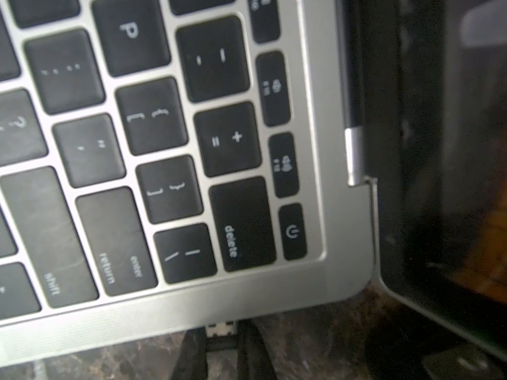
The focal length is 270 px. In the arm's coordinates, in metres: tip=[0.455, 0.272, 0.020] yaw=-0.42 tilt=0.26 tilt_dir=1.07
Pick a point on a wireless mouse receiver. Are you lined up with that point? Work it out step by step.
Wireless mouse receiver: at (220, 330)
Spot straight below the gripper: (220, 335)
Gap right in the image: about 0.000 m
Gap up in the image: about 0.005 m
Image right, in the arm's axes = (cos(yaw), sin(yaw)) = (cos(-0.42), sin(-0.42)) = (0.913, -0.408)
Image up, in the arm's axes = (-sin(yaw), cos(yaw)) = (0.408, 0.913)
Move = gap right * image right + gap up * image up = 0.000 * (0.913, -0.408) + 0.005 * (0.408, 0.913) = (0.002, 0.005) m
New position = tip + move = (0.455, 0.272) + (0.002, 0.005) = (0.457, 0.277) m
Distance to move = sqrt(0.002^2 + 0.005^2) = 0.005 m
Lined up (within 0.02 m)? 0.005 < 0.02, so yes
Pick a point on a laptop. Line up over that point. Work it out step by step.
Laptop: at (315, 281)
Spot straight below the gripper: (220, 335)
Gap right in the image: about 0.030 m
Gap up in the image: about 0.024 m
Image right, in the arm's axes = (cos(yaw), sin(yaw)) = (cos(-0.42), sin(-0.42)) = (0.913, -0.408)
Image up, in the arm's axes = (-sin(yaw), cos(yaw)) = (0.408, 0.913)
Move = gap right * image right + gap up * image up = 0.030 * (0.913, -0.408) + 0.024 * (0.408, 0.913) = (0.037, 0.010) m
New position = tip + move = (0.455, 0.272) + (0.037, 0.010) = (0.492, 0.282) m
Distance to move = sqrt(0.037^2 + 0.010^2) = 0.038 m
Lined up to begin with (within 0.02 m)? 0.038 >= 0.02, so no
